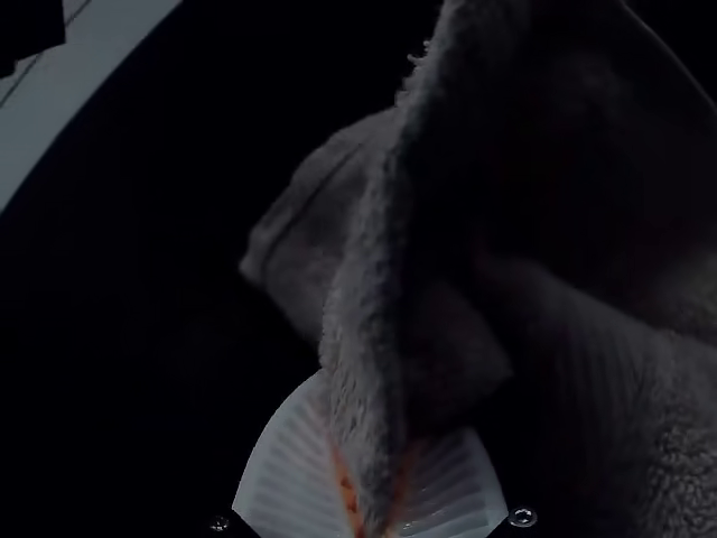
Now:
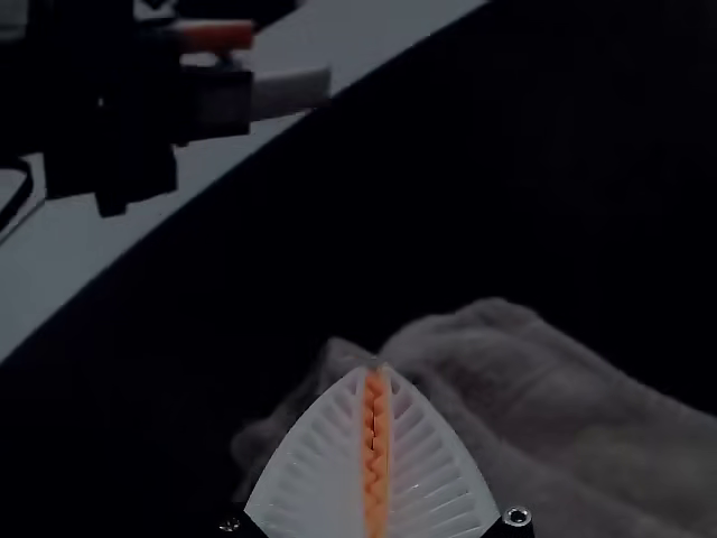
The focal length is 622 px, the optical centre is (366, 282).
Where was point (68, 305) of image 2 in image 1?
[23, 190]
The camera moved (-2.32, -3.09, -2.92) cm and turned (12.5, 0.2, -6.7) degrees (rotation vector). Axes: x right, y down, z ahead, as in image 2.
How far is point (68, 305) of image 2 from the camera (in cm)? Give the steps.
Same point in image 1: (23, 190)
Lens distortion: too large to triangulate
Depth by eye ≈ 42.8 cm
